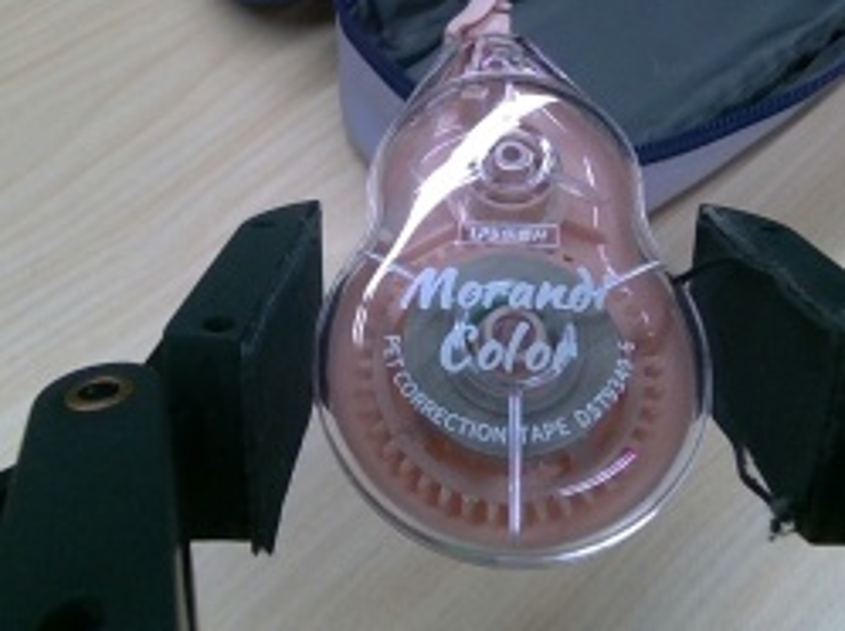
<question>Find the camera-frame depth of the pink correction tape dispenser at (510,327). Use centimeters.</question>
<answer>7.9 centimeters.</answer>
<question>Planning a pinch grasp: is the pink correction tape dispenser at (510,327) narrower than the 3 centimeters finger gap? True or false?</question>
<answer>False.</answer>
